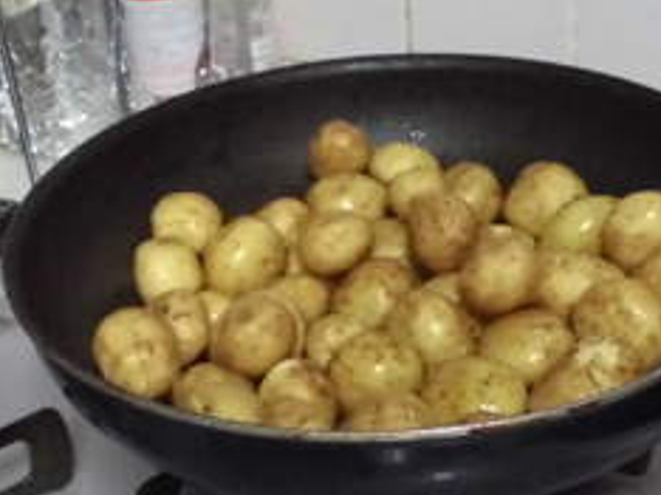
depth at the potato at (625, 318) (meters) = 0.656
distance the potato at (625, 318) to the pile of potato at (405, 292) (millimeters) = 91
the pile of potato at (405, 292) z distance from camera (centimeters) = 70.7
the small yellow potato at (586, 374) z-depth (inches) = 24.9
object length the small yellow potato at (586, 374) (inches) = 1.5
